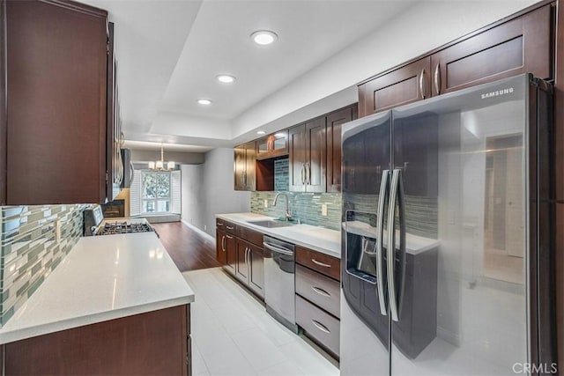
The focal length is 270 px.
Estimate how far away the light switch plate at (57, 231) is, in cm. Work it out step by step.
Edges: (58, 219), (58, 241)
True size ≈ 14.0 cm
Apparent size = 241 − 219 = 22 px
Depth = focal length × true size / apparent size = 270 × 14.0 / 22 = 171.8 cm
